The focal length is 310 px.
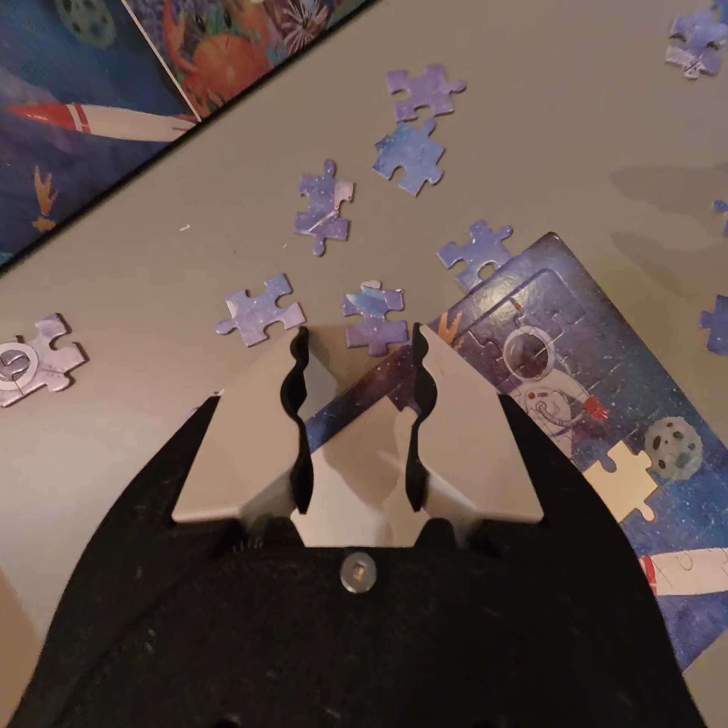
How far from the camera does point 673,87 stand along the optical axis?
0.171 metres

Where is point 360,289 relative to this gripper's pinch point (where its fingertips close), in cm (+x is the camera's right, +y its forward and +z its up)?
(-0.2, 0.3, 2.4)

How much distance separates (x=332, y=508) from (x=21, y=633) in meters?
0.148

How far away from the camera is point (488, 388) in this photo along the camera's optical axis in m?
0.097

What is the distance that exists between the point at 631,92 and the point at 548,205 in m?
0.083

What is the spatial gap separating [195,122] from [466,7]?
0.159 meters

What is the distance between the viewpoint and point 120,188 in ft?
0.494

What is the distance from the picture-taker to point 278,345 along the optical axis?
4.70 inches

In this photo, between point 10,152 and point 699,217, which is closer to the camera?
point 10,152

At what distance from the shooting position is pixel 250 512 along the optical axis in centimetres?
6.3

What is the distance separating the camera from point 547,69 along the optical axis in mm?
168

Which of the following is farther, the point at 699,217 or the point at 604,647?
the point at 699,217

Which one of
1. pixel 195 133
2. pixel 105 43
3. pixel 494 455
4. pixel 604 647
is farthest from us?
pixel 195 133

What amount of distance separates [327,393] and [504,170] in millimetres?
151

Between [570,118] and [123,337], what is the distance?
0.853ft

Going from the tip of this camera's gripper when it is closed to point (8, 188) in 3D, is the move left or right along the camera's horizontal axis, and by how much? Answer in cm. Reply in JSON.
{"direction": "left", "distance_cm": 14.7}

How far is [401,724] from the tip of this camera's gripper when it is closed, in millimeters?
130

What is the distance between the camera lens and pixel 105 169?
0.464 ft

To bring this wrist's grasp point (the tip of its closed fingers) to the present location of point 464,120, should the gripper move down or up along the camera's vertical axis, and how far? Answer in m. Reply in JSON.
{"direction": "up", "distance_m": 0.116}

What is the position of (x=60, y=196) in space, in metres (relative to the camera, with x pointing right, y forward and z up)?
(-0.137, 0.138, 0.076)

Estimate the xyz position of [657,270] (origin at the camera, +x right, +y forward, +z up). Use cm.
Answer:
(15.9, 16.5, 5.1)

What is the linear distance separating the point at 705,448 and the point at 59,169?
13.34 inches

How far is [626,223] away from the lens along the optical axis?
0.544 ft

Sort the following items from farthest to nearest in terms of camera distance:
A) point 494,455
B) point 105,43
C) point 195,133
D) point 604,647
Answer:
point 195,133, point 105,43, point 494,455, point 604,647

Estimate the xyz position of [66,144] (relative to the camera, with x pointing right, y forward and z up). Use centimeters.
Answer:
(-12.5, 12.8, 9.2)

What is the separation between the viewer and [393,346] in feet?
0.512

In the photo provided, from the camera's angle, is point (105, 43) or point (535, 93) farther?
point (535, 93)
